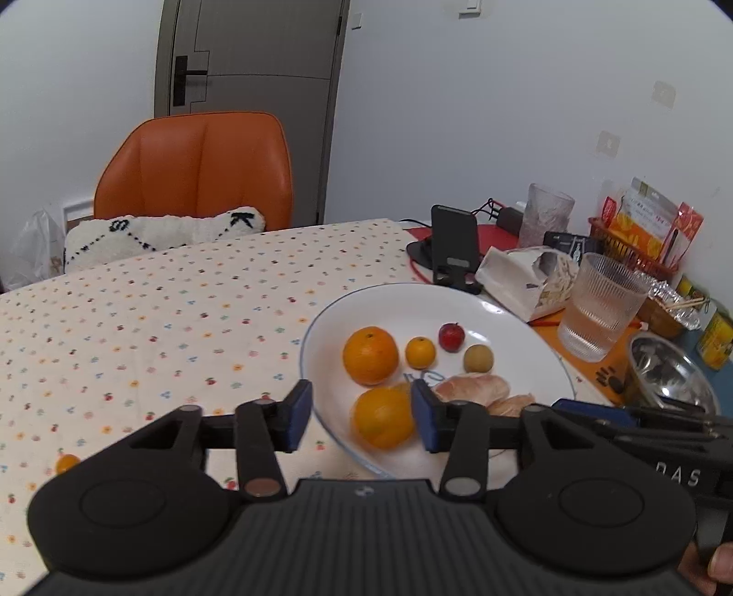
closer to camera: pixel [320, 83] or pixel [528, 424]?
pixel [528, 424]
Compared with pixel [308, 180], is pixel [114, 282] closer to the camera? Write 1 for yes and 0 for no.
1
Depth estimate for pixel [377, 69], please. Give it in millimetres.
1173 millimeters
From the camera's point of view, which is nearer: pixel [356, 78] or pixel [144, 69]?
pixel [144, 69]
